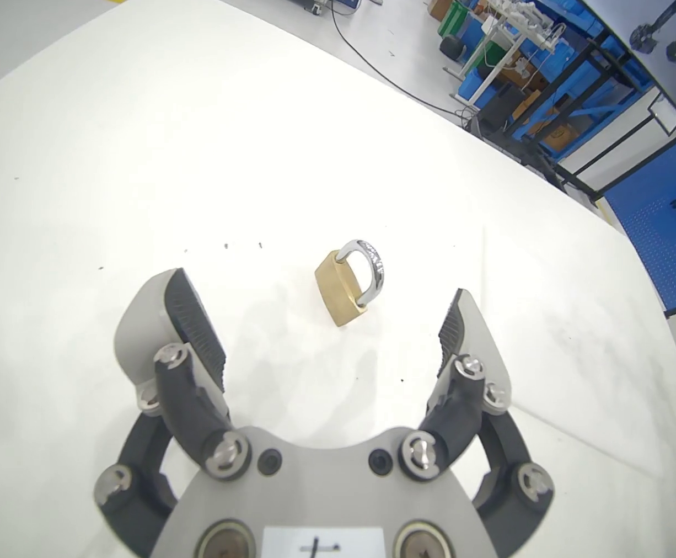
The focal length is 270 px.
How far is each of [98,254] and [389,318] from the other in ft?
0.65

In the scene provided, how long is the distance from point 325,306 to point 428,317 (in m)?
0.10

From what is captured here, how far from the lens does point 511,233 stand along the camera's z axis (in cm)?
34.4

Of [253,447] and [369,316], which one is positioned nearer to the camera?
[253,447]

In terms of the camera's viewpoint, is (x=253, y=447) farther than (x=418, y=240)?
No

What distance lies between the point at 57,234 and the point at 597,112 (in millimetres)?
3520

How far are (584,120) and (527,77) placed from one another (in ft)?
2.14

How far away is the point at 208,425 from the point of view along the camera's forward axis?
67 mm

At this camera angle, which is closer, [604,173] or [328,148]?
[328,148]

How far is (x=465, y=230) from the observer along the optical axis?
30.5 centimetres

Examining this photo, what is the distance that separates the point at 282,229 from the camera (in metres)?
0.20

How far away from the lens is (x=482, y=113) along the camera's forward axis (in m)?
2.05

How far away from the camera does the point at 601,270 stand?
1.368 feet

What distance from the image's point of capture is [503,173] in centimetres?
41.8

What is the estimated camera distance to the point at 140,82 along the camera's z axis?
21.0 cm

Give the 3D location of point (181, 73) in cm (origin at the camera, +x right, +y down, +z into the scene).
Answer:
(-14.8, -19.4, 23.3)

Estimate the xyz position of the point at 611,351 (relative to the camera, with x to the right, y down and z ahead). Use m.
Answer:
(0.351, 0.093, 0.321)

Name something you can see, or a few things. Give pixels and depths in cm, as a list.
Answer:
- brass padlock (337, 295): 17.6 cm
- silver shackle (373, 264): 14.5 cm
- white table (154, 127): 19.6 cm
